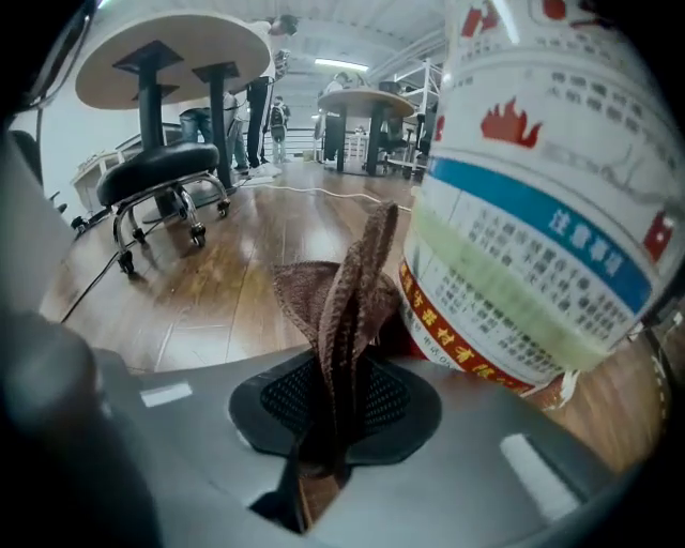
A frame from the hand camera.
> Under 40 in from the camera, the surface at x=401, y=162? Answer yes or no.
No.
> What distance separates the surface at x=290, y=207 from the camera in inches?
19.6
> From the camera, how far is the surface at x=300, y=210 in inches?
18.7
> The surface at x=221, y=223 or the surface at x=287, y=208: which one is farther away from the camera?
surface at x=287, y=208
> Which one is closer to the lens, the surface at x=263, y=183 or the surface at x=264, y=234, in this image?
surface at x=264, y=234
